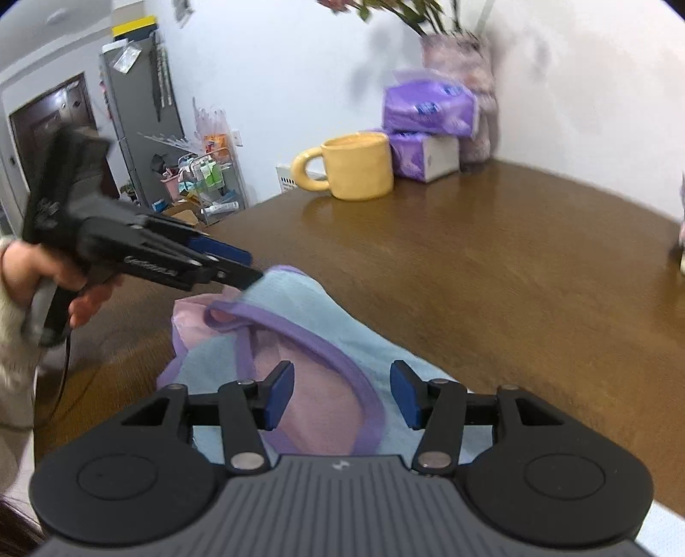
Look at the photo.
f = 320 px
more distant: the light blue garment at (326, 326) or the spot at (294, 143) = the spot at (294, 143)
more distant: the spot at (105, 346) or the spot at (567, 510) = the spot at (105, 346)
more distant: the spot at (233, 193) or the spot at (516, 279) = the spot at (233, 193)
